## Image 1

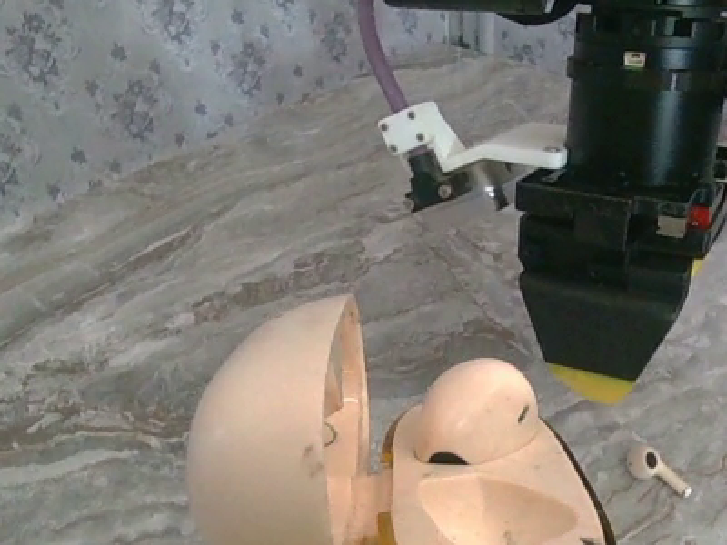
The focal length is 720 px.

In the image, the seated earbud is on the right.
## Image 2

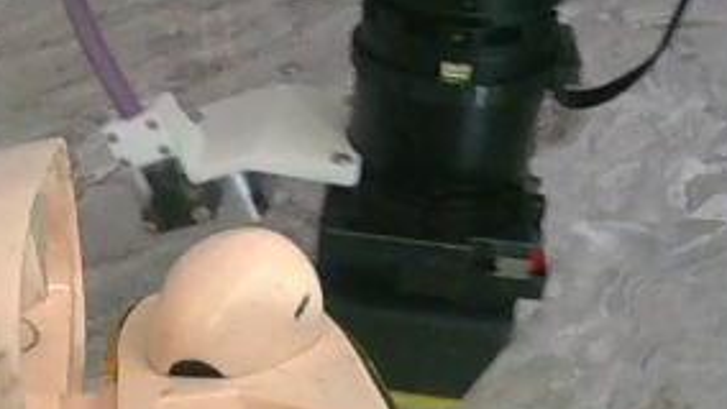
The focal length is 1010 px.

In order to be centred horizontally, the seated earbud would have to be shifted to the right.
